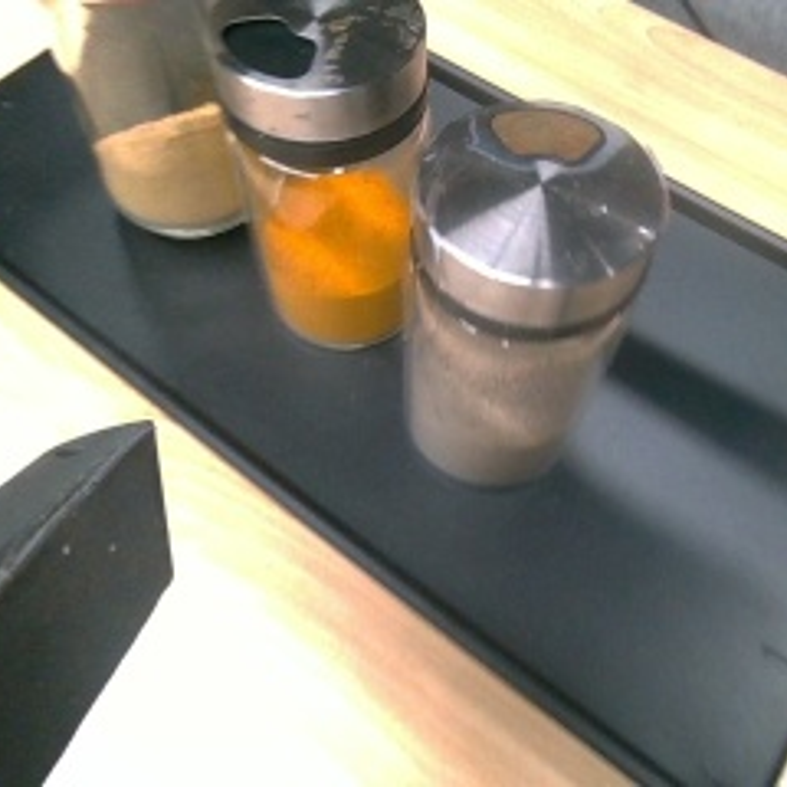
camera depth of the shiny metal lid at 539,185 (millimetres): 168
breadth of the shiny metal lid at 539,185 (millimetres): 58
